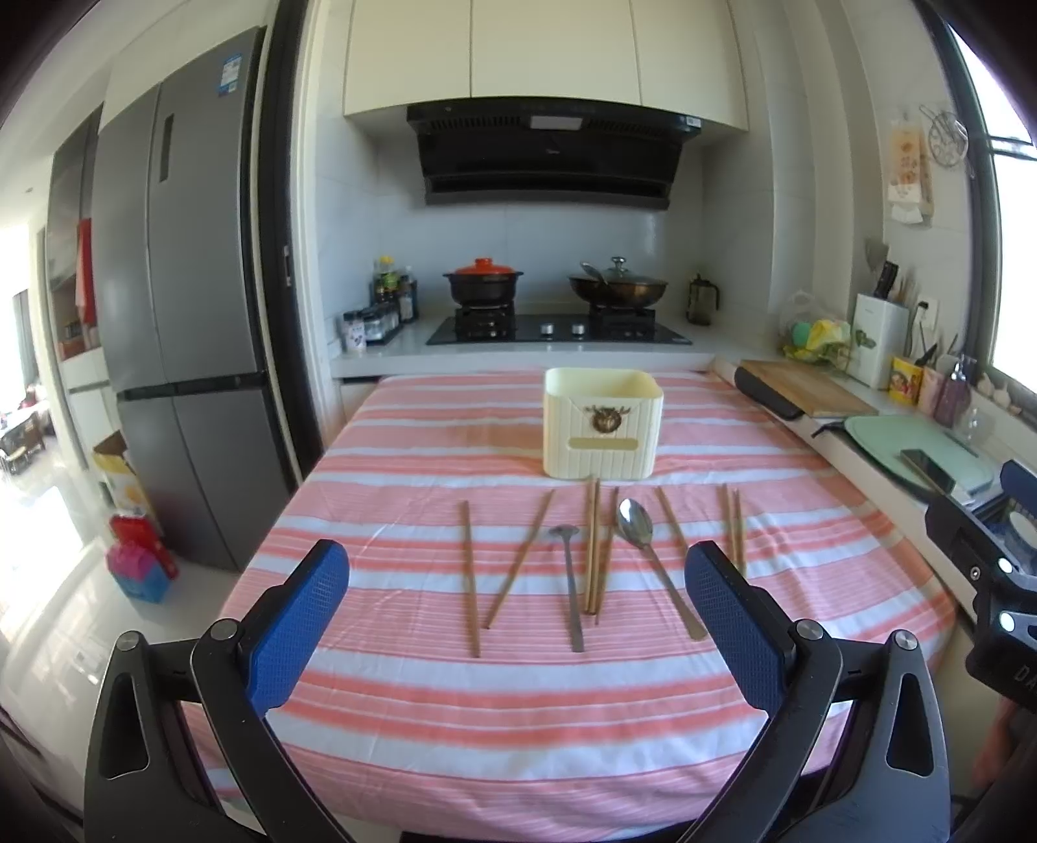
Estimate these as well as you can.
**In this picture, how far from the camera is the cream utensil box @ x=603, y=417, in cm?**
51.2cm.

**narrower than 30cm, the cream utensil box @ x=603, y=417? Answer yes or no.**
Yes.

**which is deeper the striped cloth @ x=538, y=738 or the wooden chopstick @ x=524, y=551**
The wooden chopstick.

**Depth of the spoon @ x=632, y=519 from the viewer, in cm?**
44.7cm.

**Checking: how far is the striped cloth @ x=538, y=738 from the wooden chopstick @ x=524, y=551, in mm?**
218mm.

